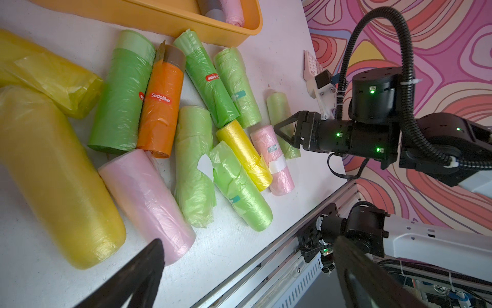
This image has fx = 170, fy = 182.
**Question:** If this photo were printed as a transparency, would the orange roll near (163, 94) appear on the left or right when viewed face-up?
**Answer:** Left.

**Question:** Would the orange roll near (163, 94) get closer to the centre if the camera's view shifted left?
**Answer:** Yes.

